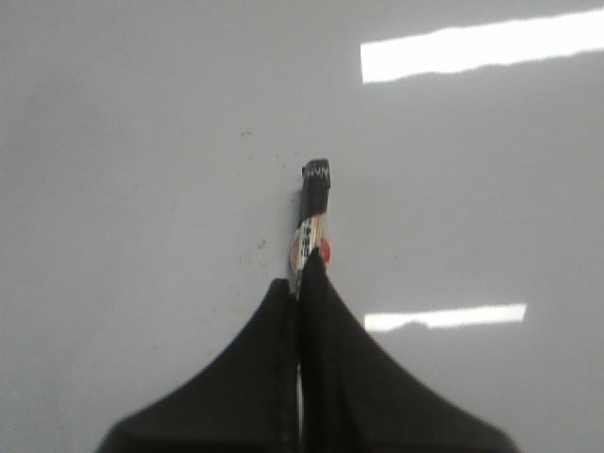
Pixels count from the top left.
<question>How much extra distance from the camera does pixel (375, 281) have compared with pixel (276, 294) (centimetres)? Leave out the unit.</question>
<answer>22.5</answer>
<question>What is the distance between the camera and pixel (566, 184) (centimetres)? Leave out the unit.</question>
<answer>35.1</answer>
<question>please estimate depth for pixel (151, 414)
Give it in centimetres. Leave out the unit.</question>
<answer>6.1</answer>
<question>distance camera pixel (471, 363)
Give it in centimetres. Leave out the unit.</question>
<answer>32.0</answer>
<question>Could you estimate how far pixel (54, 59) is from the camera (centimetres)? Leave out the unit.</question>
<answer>41.1</answer>
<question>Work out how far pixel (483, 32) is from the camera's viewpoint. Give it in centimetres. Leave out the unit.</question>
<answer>39.1</answer>
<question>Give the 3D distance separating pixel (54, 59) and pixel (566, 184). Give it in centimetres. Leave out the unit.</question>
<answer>43.6</answer>
